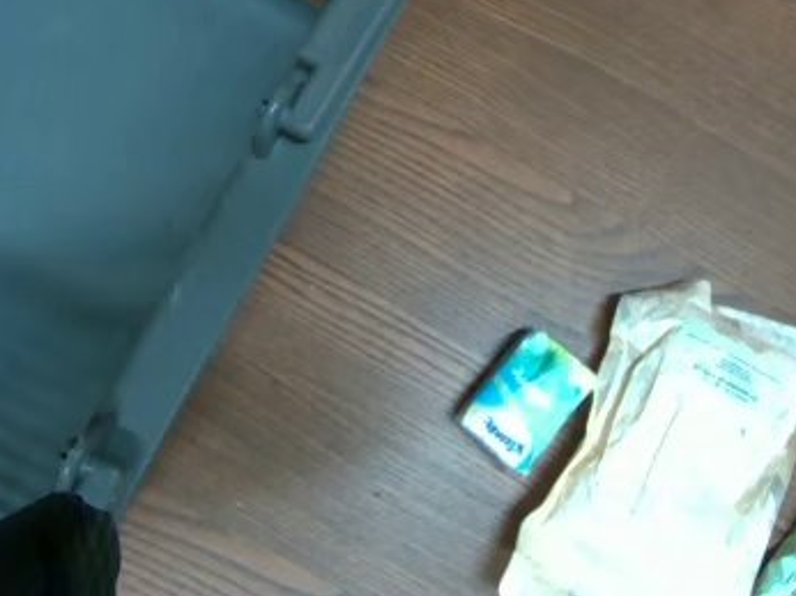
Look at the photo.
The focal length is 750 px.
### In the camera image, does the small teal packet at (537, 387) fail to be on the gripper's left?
yes

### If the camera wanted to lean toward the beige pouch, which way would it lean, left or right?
right

